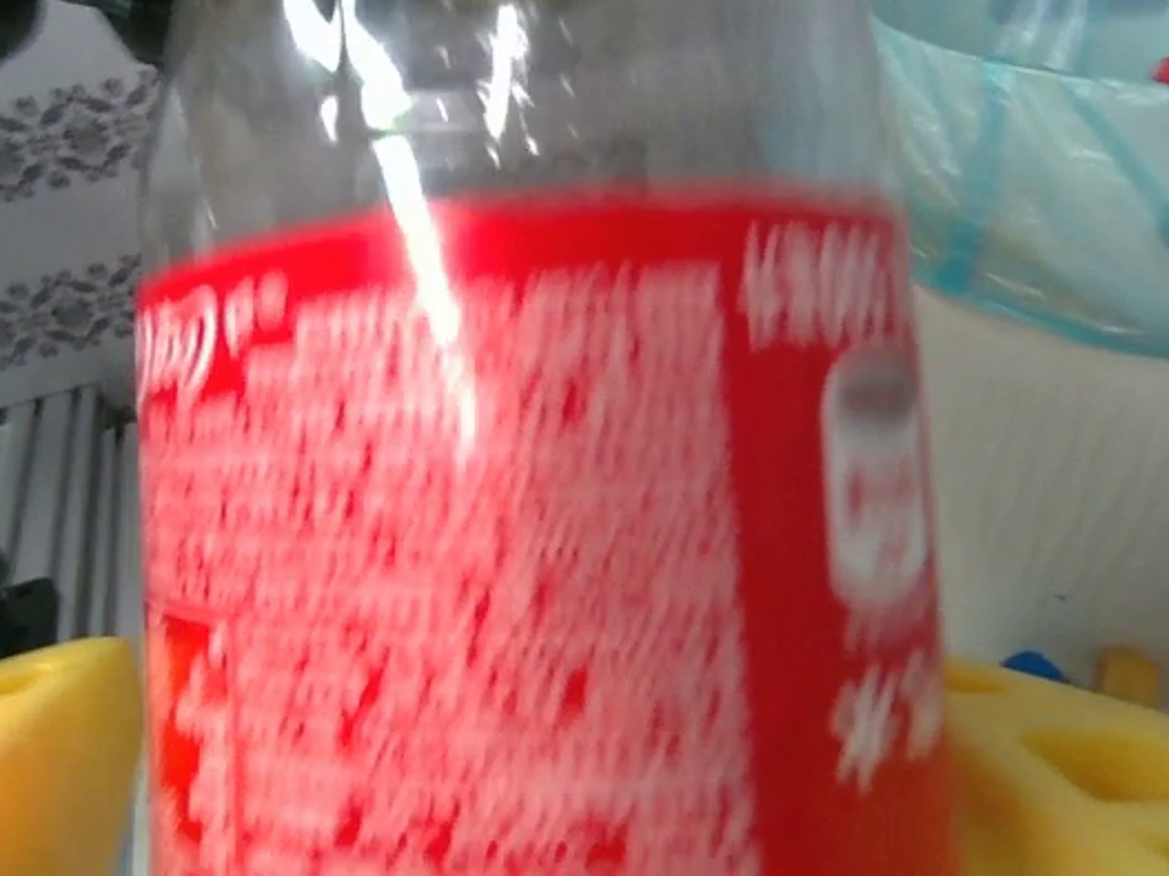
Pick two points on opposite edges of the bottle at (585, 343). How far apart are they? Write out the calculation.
Physical span ~ 5.5 cm
Endpoints: (138, 343), (912, 343)
Span in pixels = 912 - 138 = 774 px
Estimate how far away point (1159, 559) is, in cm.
34.8
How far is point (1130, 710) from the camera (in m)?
0.072
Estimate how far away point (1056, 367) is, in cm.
31.2
